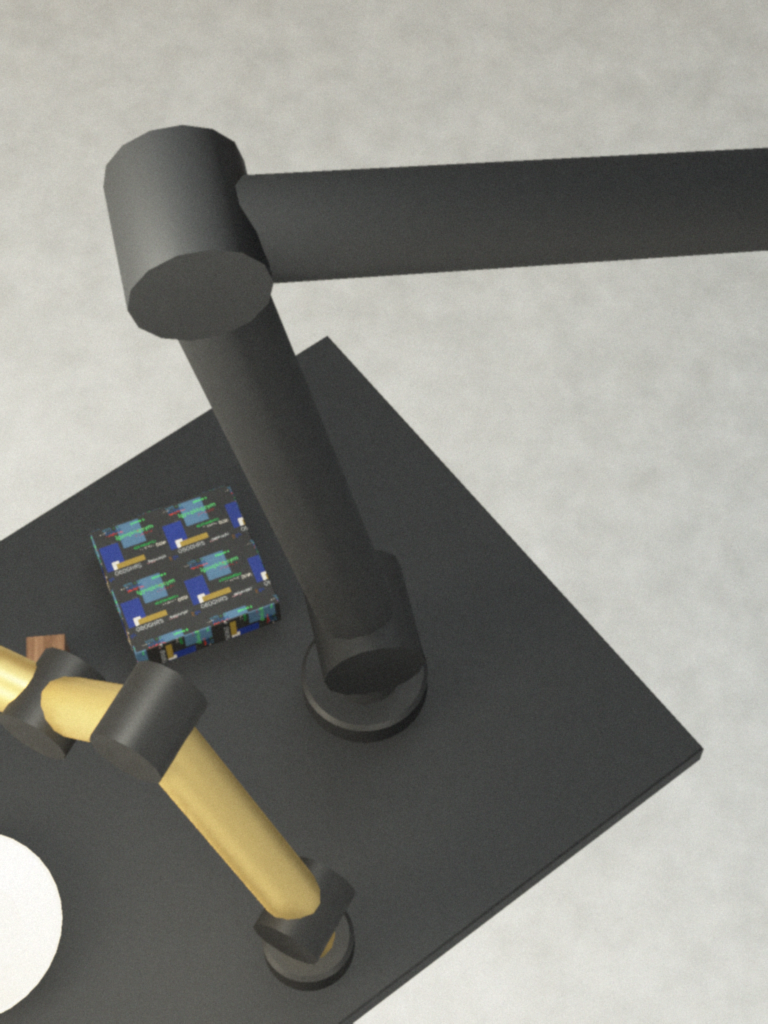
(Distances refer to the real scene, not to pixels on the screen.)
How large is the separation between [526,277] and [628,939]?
1064 millimetres

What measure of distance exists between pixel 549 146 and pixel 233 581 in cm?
157.4

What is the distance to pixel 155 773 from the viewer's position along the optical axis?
1.39 m

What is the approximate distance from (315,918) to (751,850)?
1167mm

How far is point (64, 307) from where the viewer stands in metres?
3.05

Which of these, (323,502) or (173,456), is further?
(173,456)

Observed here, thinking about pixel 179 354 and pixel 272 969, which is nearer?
pixel 272 969

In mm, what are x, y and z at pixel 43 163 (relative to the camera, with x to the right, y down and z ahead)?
(-553, -566, 3189)

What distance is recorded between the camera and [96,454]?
2.92 meters

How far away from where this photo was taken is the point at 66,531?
1.90m

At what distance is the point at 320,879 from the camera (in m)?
1.59

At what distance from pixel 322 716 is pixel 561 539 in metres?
1.12

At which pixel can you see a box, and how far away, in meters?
(185, 576), 1.835 meters

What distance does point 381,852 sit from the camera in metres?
1.74

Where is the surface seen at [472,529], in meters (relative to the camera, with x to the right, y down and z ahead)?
(0.086, 0.017, 1.903)

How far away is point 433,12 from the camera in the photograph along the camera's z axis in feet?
10.98

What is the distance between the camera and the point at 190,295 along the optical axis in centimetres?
116.6
